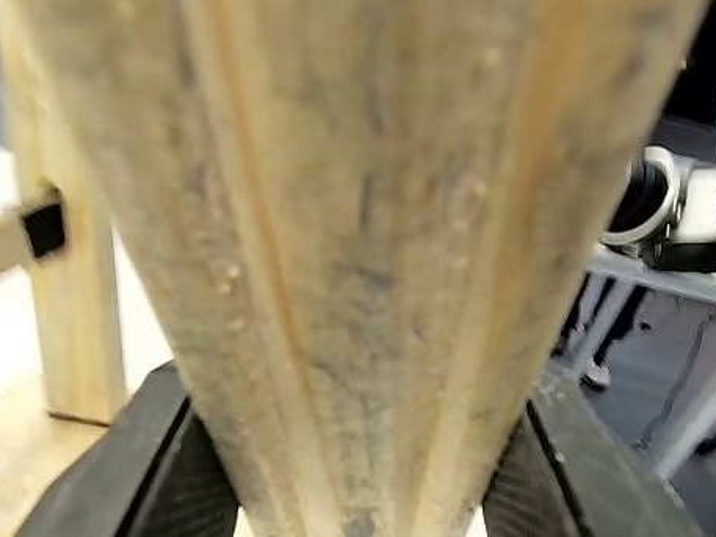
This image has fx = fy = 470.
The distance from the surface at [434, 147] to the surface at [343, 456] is 4.2cm.
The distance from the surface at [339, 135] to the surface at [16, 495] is 29.0cm.
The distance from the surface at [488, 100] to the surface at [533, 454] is 4.4cm.
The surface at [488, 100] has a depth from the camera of 3.6cm.
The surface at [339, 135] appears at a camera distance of 3.7cm.
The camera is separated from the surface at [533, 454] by 5.8cm.
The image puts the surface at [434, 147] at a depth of 3.8cm.
